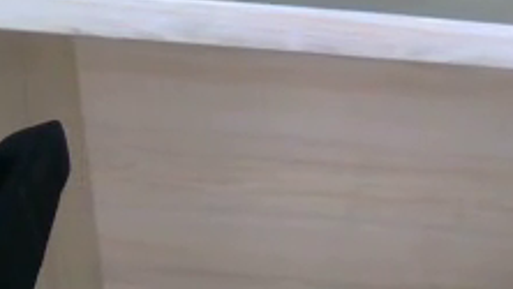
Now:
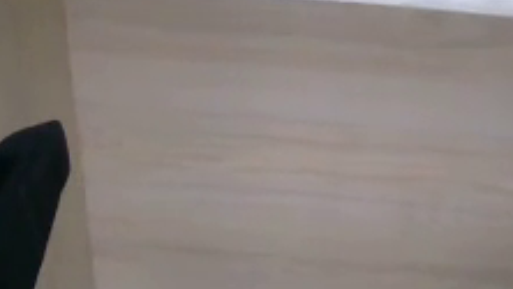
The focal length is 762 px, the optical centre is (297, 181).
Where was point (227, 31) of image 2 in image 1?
[243, 51]
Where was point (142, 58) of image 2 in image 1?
[154, 80]
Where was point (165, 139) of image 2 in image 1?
[178, 162]
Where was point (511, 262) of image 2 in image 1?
out of view
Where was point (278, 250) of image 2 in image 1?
[295, 273]
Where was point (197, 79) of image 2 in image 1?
[212, 101]
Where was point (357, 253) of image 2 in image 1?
[377, 275]
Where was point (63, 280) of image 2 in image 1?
out of view
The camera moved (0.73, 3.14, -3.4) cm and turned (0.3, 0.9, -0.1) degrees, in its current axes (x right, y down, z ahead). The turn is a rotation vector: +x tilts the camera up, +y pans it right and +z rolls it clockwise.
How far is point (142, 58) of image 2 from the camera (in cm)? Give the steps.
In image 1: (154, 80)
Lens distortion: small
Corrected for the turn = (154, 80) rotated by (-0.3, -0.9, 0.1) degrees = (142, 83)
Parallax in y = 83 − 58 = 25 px
Pixels from centre = 83 − 181 = -98 px
Depth = (focal length × move down − pixels from centre × move ahead) ÷ parallax = (762 × 3.14 − (-98) × (-3.4)) ÷ 25 = (2392.68 − 333.2) ÷ 25 = 2059.48 ÷ 25 = 82.4 cm
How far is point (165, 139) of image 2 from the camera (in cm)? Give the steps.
In image 1: (178, 162)
Lens distortion: small
Corrected for the turn = (178, 162) rotated by (-0.3, -0.9, 0.1) degrees = (166, 166)
Parallax in y = 166 − 139 = 27 px
Pixels from centre = 166 − 181 = -15 px
Depth = (focal length × move down − pixels from centre × move ahead) ÷ parallax = (762 × 3.14 − (-15) × (-3.4)) ÷ 27 = (2392.68 − 51) ÷ 27 = 2341.68 ÷ 27 = 86.7 cm
